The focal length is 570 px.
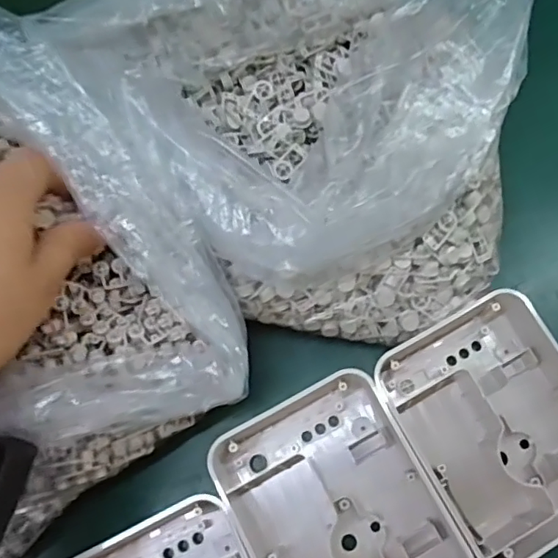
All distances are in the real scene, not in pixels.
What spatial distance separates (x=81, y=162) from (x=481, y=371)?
24.3 cm

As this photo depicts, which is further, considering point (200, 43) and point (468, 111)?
point (200, 43)

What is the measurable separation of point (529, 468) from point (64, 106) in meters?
0.301

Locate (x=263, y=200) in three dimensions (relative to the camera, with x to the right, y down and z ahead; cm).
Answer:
(-0.6, -3.6, 26.7)

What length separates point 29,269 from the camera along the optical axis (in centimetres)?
24.9

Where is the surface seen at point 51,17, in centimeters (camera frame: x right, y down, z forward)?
(-10.8, -12.6, 29.9)

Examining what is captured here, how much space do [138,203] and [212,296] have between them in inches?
2.17

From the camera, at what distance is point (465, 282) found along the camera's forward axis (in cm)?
31.6

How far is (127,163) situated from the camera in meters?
0.278

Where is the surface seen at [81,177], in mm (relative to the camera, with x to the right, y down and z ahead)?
(-85, -44, 266)

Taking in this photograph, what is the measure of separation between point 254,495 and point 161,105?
21.2 centimetres

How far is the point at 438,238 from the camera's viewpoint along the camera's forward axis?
0.308m

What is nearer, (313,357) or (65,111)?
(65,111)

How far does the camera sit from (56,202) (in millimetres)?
289

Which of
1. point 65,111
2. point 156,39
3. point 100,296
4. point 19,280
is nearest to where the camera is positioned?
point 19,280

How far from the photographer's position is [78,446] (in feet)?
0.943

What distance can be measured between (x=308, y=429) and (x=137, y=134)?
0.184 meters

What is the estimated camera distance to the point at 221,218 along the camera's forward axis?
26.7 cm

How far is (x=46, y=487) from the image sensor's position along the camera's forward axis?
0.295 meters

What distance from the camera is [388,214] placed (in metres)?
0.288

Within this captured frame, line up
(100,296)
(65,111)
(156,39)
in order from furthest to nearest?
(156,39), (100,296), (65,111)

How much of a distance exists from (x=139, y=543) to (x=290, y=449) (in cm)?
9.8

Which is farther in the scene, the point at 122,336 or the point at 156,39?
the point at 156,39
